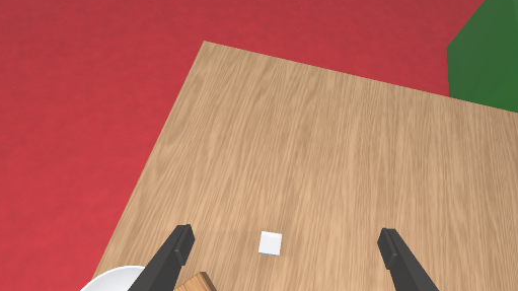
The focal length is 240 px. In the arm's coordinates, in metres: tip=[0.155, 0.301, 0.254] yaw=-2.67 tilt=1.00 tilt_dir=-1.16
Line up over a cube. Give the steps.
Cube: at (270, 243)
Spot straight below the gripper: (270, 259)
Error right in the image ≈ -0.003 m
Error up in the image ≈ 0.021 m
Image right, in the arm's axes = (cos(yaw), sin(yaw)) = (cos(-2.67), sin(-2.67)) = (-0.891, -0.454)
Image up, in the arm's axes = (-sin(yaw), cos(yaw)) = (0.454, -0.891)
Move = error right × image right + error up × image up = -0.003 × (-0.891, -0.454) + 0.021 × (0.454, -0.891) = (0.012, -0.017) m
Target = tip + move = (0.155, 0.301) + (0.012, -0.017) = (0.167, 0.284) m
Distance to move = √(0.012² + (-0.017)²) = 0.021 m
Lined up to begin with (within 0.02 m)? 0.021 ≥ 0.02, so no
